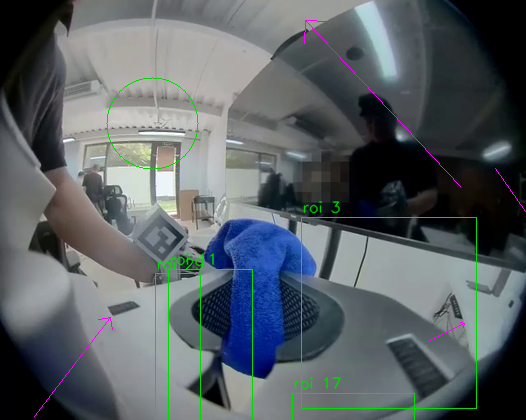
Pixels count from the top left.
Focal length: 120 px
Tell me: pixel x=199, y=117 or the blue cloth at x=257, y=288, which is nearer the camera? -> The blue cloth at x=257, y=288
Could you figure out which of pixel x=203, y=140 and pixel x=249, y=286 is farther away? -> Pixel x=203, y=140
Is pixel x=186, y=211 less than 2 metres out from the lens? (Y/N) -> N
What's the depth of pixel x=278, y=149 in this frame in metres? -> 0.40 metres
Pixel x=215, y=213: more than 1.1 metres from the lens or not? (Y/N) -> Y
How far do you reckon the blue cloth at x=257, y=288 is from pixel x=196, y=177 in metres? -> 3.97 metres
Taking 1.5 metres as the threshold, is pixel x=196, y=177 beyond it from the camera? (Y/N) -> Y
